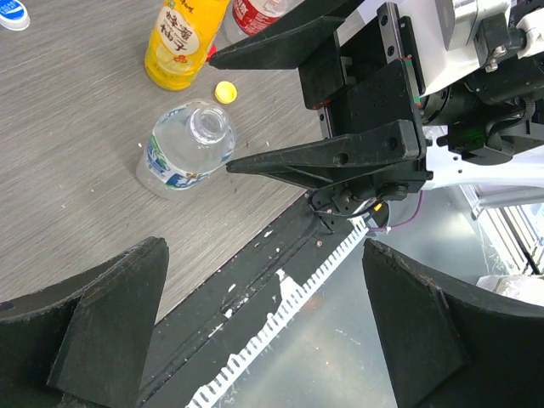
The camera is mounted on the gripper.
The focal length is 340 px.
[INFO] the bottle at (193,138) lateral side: left
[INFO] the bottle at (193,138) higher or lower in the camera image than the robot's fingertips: higher
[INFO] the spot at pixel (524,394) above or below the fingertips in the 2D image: below
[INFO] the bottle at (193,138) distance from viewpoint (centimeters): 27.3
